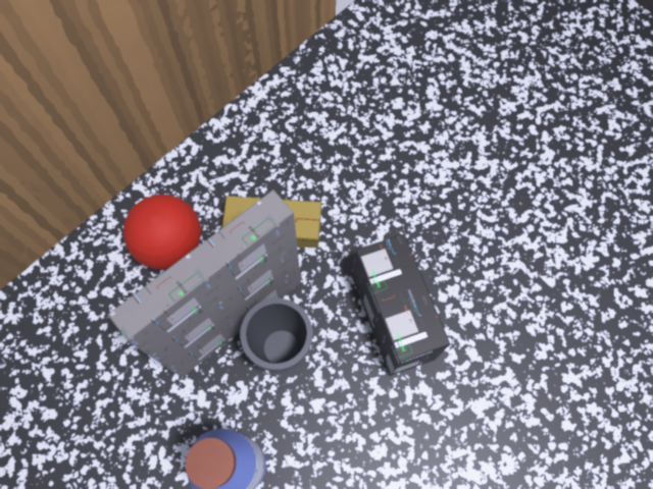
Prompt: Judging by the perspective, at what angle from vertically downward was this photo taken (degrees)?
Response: 19

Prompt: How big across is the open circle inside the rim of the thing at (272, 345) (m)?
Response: 0.048

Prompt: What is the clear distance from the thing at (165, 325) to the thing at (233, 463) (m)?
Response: 0.065

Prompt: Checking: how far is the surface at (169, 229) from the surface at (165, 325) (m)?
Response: 0.131

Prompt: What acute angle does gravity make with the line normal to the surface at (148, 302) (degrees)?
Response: 0

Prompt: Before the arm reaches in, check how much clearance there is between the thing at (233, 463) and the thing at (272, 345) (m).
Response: 0.052

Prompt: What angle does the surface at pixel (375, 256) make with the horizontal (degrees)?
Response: 0

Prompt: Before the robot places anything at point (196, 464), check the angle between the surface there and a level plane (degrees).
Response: 0

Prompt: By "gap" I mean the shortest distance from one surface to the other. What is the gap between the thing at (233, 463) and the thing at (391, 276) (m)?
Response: 0.124

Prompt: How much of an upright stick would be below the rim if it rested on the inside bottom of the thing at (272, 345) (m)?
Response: 0.062

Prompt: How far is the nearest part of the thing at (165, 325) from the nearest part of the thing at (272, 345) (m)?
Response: 0.007

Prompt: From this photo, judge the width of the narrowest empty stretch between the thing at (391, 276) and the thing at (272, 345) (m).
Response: 0.052

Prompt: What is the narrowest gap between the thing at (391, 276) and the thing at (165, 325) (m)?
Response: 0.046

